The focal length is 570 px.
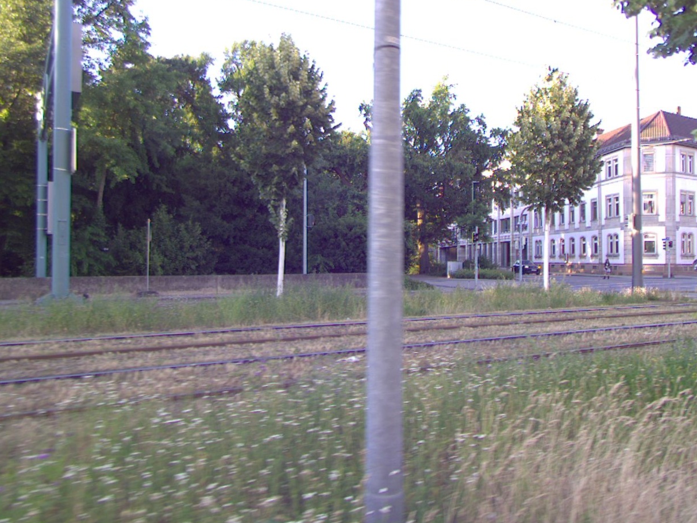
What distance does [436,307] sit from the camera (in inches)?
543

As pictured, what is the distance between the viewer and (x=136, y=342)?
8341 mm

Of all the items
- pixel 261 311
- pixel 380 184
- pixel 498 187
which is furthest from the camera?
pixel 498 187

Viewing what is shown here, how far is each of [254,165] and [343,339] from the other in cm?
725

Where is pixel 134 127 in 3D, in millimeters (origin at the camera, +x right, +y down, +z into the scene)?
(-9462, -5677, 24996)

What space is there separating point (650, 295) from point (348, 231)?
1507cm

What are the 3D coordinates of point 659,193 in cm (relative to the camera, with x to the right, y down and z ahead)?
(2926, -614, 5240)

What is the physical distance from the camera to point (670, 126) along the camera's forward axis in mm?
54317

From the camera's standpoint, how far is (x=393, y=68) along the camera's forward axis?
2.71 m

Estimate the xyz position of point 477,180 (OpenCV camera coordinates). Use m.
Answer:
(13.99, -8.52, 61.10)

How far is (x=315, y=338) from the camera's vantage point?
8.65 m

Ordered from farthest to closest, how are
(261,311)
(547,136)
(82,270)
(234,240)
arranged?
(234,240) > (82,270) > (547,136) > (261,311)

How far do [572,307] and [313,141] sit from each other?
7833 millimetres

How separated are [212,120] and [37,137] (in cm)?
2928

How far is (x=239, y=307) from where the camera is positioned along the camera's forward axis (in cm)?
1163

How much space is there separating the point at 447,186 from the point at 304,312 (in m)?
42.5

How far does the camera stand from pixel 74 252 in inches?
894

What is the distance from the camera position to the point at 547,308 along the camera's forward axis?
13700mm

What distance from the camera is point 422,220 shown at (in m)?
59.9

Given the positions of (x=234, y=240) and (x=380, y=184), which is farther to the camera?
(x=234, y=240)

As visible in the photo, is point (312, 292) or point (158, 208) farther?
point (158, 208)

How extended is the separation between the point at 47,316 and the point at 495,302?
10280 mm

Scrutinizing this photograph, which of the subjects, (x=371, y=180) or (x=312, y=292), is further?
(x=312, y=292)
